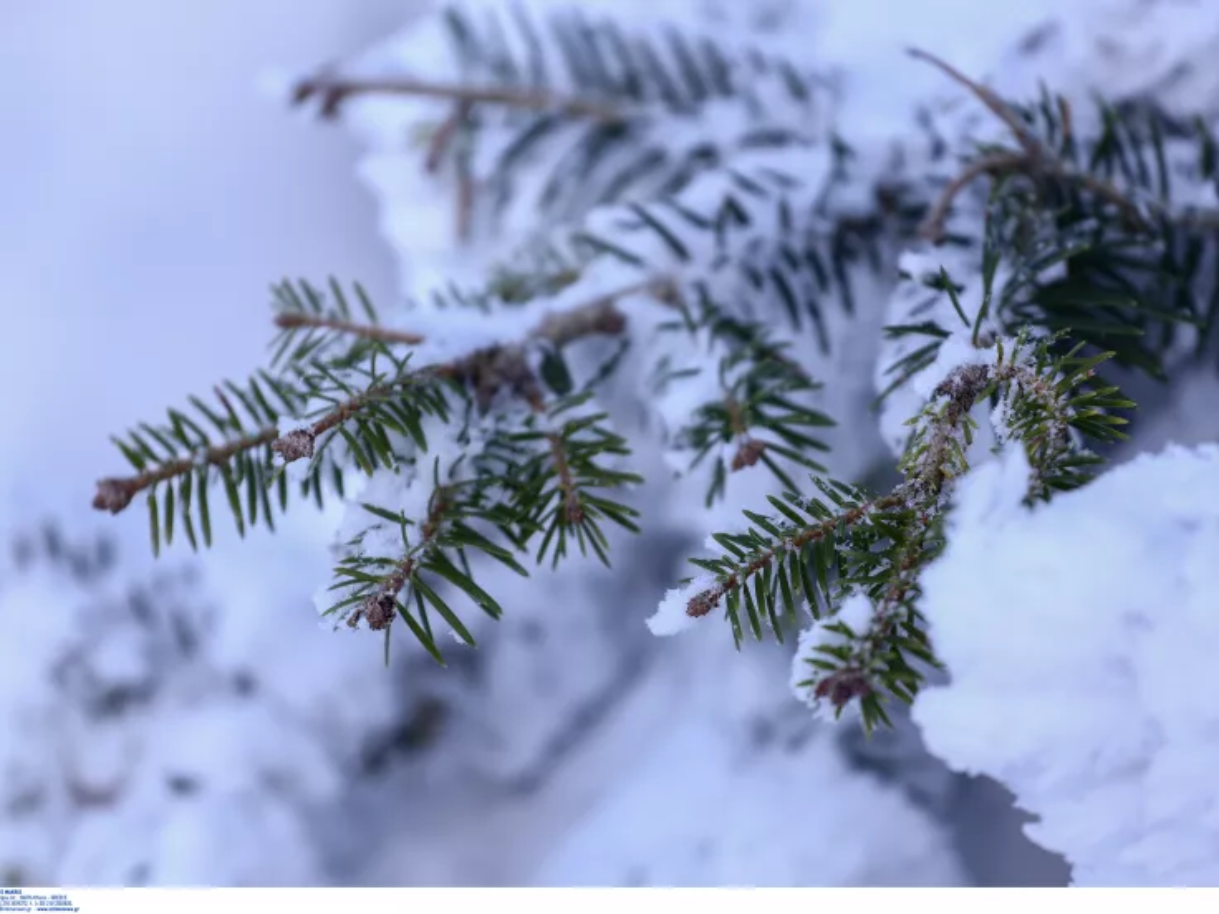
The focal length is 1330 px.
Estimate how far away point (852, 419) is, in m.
0.442
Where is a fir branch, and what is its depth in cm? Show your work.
Location: (456, 93)
Opposite edges: (297, 86), (625, 113)
Size in the image = √((625 - 297)² + (113 - 86)²) = 329 px
Real size ≈ 11.8 cm
Distance from the camera = focal length × real size / size in the image = 1330 × 11.8 / 329 = 47.7 cm
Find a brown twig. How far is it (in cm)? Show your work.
Location: (466, 368)
Opposite edges: (93, 497), (674, 288)
Size in the image = √((674 - 93)² + (497 - 288)²) = 617 px
Real size ≈ 15.8 cm
Distance from the camera = focal length × real size / size in the image = 1330 × 15.8 / 617 = 34.1 cm
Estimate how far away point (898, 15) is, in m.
0.494
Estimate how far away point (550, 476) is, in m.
0.310
